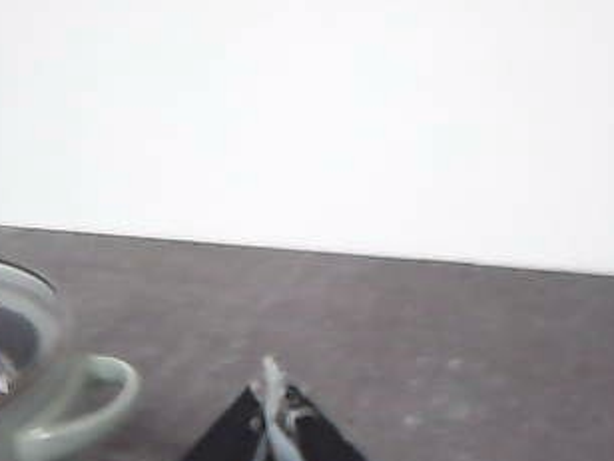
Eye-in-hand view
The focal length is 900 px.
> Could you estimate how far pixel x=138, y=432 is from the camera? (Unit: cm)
about 58.7 cm
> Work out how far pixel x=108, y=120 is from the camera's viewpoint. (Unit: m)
about 0.882 m
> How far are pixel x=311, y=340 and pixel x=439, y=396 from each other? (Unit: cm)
about 12.1 cm
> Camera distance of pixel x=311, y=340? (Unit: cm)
about 69.9 cm
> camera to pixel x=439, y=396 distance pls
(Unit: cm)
about 61.8 cm
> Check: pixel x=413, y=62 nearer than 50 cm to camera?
no
